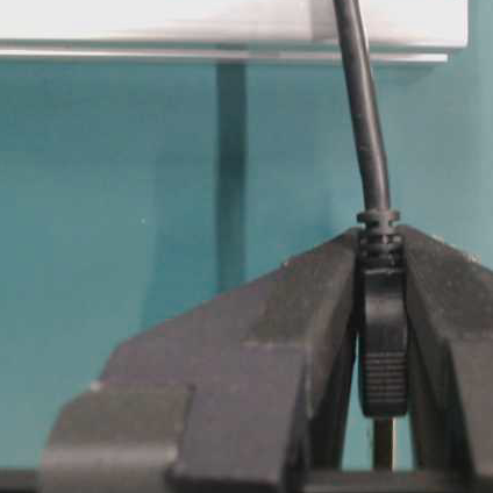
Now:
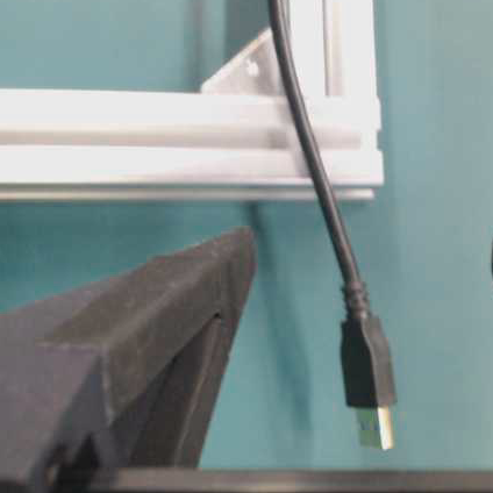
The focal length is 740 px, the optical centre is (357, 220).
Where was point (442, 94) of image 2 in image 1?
out of view
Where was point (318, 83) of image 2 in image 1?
out of view
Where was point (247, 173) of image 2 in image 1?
[250, 26]
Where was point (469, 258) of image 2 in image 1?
out of view
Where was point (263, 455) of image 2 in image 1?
hidden
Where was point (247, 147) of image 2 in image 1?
out of view
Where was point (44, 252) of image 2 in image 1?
out of view
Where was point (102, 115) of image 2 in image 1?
out of view
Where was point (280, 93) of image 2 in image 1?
out of view
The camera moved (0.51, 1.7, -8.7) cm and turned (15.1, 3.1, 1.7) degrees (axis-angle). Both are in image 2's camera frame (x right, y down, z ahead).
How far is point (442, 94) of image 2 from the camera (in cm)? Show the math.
Same point in image 1: out of view, so can't triangulate
Depth ≈ 29.0 cm
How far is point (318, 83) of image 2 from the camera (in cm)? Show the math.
Same point in image 1: out of view, so can't triangulate
Depth ≈ 25.3 cm
